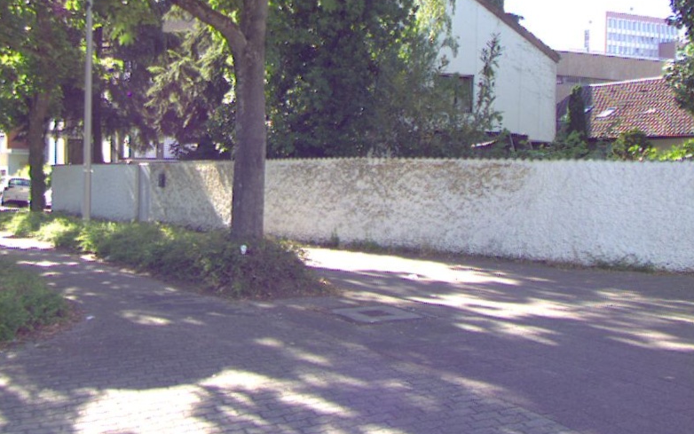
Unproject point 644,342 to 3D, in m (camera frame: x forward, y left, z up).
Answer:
(8.25, -2.53, -1.04)

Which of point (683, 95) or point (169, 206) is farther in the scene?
point (169, 206)

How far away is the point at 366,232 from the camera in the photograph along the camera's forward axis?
1573 cm

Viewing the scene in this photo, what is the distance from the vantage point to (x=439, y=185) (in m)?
15.0

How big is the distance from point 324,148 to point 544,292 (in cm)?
819

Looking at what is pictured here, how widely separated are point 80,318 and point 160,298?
1.30 meters

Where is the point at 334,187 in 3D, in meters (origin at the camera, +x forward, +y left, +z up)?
(16.13, 0.27, 0.51)

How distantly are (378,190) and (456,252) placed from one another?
5.69 ft

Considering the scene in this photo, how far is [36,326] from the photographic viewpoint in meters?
7.81

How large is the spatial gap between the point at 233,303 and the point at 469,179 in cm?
642

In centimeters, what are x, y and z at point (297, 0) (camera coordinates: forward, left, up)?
(1658, 95, 394)

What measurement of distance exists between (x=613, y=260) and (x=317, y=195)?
5.18 m

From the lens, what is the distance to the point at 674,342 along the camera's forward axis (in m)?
8.31

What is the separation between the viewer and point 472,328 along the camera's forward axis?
8431 millimetres

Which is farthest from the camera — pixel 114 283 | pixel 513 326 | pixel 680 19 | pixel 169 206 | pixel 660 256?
pixel 169 206

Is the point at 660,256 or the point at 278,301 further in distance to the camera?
the point at 660,256

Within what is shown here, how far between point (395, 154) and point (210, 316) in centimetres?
739

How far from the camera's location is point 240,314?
8.73 metres

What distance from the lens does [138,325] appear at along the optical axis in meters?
8.01

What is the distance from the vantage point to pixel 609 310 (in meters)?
9.76

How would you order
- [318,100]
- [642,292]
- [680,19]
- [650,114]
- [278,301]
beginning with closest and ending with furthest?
[278,301], [642,292], [680,19], [318,100], [650,114]

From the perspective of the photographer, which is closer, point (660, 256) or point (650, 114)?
point (660, 256)

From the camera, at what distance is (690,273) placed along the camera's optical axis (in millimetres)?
13264
